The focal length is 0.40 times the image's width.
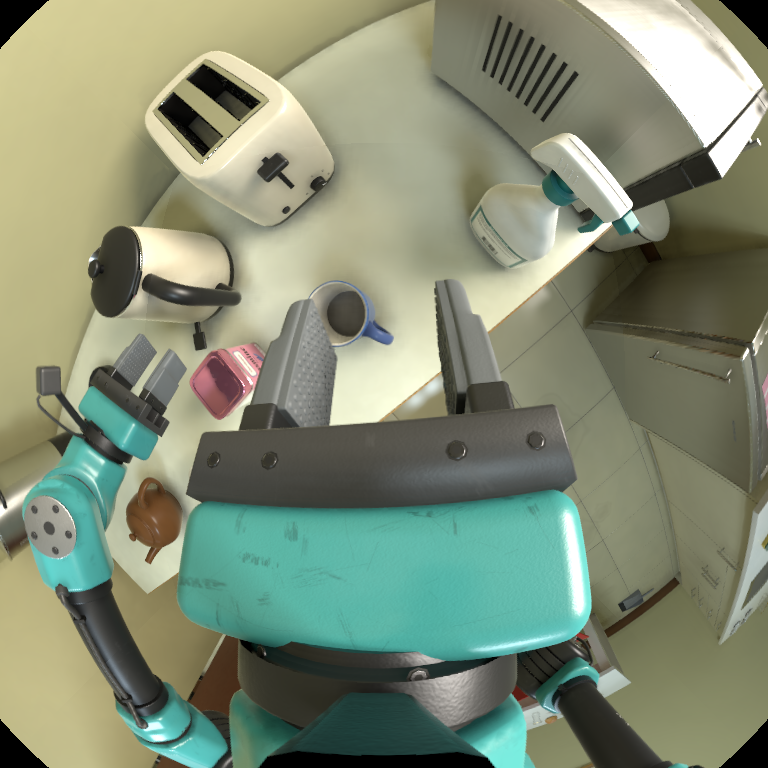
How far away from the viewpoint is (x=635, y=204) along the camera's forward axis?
245 millimetres

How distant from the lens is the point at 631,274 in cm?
107.6

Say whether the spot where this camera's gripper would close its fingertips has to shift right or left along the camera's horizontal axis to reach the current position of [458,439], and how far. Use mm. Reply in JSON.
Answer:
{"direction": "right", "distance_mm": 18}

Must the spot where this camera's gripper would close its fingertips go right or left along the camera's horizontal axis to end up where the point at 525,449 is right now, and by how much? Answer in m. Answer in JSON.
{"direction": "right", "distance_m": 0.032}

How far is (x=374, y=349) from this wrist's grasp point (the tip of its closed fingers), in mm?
331

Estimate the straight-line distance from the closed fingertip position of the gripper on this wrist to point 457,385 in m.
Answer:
0.06

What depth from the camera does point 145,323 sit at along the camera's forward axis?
0.48m

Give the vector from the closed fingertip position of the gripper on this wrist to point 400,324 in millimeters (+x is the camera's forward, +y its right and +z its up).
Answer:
(318, 26, 62)

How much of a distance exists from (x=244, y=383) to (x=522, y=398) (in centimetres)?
119.2

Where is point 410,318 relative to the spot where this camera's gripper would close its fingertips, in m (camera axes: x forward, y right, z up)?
(0.315, 0.040, 0.070)

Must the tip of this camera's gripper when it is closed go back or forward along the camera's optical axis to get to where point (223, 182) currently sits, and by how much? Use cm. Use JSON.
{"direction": "forward", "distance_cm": 12.5}

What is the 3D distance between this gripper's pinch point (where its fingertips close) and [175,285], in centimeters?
28.7

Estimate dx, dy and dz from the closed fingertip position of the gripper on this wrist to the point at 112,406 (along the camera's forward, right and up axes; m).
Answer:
(0.092, -0.268, -0.048)

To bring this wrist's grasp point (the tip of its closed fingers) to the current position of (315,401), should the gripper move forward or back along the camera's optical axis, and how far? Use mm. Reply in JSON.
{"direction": "back", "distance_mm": 18}

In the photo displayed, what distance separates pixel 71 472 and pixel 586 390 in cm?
162.6

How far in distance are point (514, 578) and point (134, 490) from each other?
903mm

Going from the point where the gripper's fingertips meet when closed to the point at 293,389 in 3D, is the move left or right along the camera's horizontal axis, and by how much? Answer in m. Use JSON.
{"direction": "left", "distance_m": 0.027}

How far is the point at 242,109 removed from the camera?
273 mm

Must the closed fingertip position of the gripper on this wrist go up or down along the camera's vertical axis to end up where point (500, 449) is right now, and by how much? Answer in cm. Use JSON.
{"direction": "down", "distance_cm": 4.0}

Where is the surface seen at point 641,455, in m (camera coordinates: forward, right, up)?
(1.269, 1.449, -0.402)
